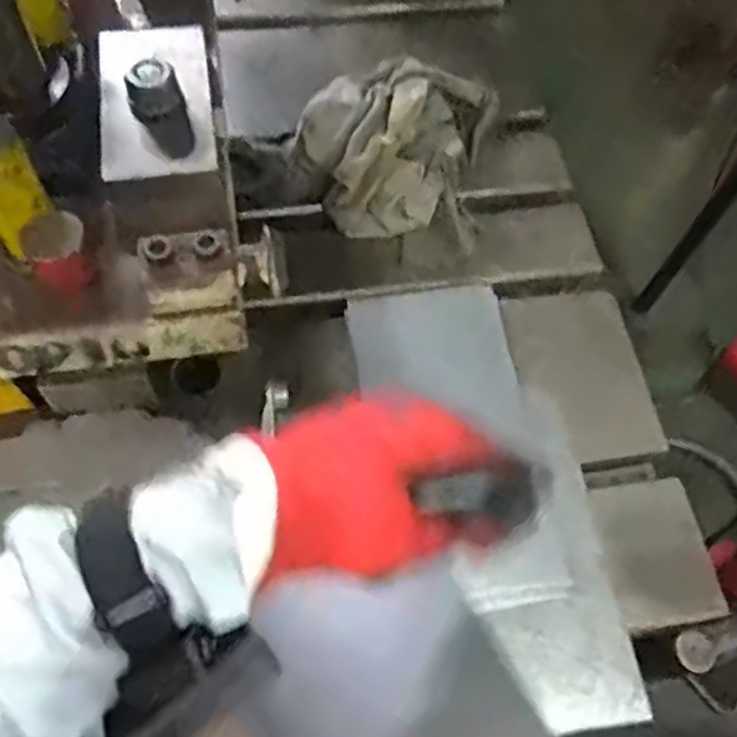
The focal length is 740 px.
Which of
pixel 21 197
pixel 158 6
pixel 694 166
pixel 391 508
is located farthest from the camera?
pixel 694 166

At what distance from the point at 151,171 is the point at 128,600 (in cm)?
33.3

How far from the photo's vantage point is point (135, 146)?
1.718 feet

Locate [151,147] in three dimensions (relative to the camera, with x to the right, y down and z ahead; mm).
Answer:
(-155, -157, 526)

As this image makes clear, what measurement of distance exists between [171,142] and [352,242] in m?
0.204

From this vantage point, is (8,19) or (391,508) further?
(8,19)

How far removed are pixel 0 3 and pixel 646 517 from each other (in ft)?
1.900

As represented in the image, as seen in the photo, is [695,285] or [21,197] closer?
[21,197]

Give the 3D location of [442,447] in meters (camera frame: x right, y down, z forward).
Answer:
(0.031, 0.034, 0.314)

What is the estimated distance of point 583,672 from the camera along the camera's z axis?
514mm

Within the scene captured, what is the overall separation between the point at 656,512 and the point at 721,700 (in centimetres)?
118.0

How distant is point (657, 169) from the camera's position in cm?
227.4

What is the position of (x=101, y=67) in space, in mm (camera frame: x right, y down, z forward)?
(-200, -225, 554)

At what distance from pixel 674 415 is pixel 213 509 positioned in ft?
5.827

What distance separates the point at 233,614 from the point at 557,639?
31.6 cm

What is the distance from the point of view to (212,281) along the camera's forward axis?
0.462 meters

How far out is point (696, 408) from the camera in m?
1.808

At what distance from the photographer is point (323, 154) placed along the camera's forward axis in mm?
661

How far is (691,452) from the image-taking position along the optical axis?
1.718 m

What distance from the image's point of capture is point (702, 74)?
7.013 ft

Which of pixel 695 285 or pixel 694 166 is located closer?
pixel 695 285

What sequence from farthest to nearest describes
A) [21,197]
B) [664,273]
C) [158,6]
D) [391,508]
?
[664,273], [158,6], [21,197], [391,508]

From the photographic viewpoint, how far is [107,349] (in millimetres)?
505
